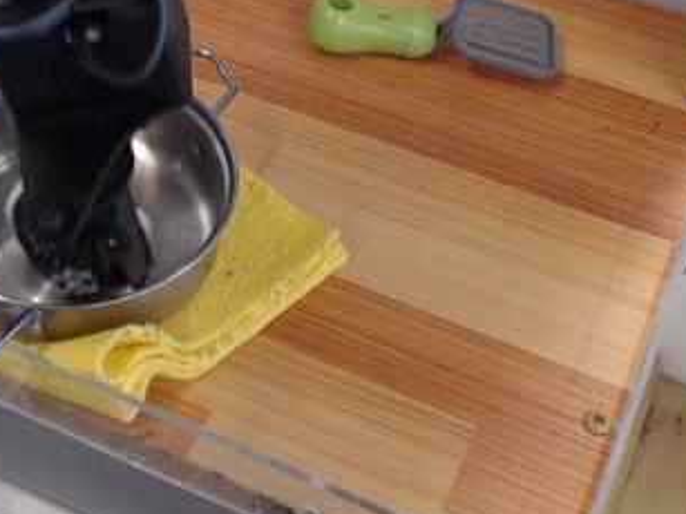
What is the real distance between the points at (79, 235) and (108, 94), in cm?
3.7
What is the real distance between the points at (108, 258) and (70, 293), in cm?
3.0
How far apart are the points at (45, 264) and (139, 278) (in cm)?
2.8
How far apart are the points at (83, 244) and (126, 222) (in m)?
0.01
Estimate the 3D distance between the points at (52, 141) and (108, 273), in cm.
5.5
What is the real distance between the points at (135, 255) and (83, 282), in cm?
1.6
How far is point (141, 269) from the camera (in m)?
0.37
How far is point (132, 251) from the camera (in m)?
0.36
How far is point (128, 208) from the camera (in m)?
0.35
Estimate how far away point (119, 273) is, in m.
0.38
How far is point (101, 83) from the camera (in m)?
0.34
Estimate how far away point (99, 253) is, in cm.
35.4
